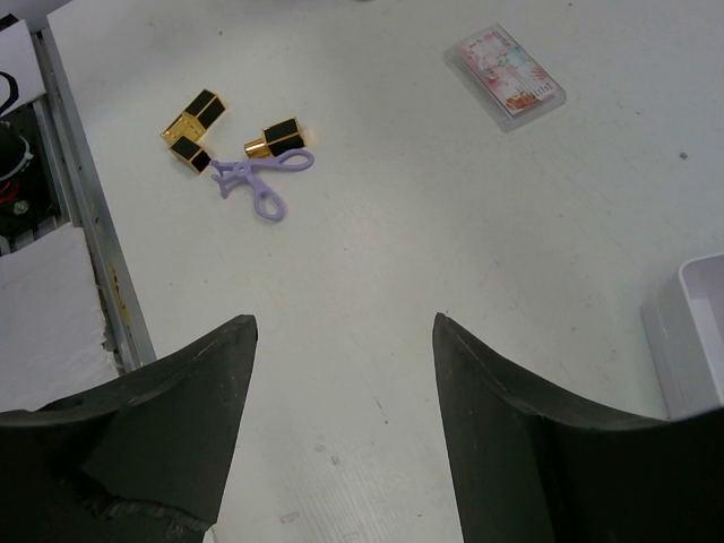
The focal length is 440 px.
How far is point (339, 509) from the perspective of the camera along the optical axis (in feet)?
1.049

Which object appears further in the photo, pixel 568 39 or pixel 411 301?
pixel 568 39

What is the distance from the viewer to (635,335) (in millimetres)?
323

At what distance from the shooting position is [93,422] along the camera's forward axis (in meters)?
0.064

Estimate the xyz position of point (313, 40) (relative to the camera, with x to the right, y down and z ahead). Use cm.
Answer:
(-5.7, -27.9, 51.6)

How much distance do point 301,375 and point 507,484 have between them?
0.302 m

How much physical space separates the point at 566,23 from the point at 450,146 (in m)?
0.186

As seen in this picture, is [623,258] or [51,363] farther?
[51,363]

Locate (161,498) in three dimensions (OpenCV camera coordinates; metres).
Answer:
(-0.038, 0.041, 0.082)

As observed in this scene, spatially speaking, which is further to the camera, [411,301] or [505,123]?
[505,123]

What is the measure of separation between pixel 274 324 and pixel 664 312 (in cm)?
29.3

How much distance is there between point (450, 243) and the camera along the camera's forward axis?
38.2 centimetres

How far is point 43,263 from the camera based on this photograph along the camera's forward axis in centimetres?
47.1

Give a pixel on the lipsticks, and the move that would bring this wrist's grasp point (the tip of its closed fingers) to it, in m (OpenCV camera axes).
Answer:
(195,126), offset (-0.177, -0.183, 0.333)

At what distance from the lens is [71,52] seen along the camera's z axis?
2.006 ft

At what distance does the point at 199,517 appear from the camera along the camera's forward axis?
10.2 cm

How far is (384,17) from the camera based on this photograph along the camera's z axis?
505 millimetres

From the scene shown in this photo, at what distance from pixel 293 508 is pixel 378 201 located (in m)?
0.265
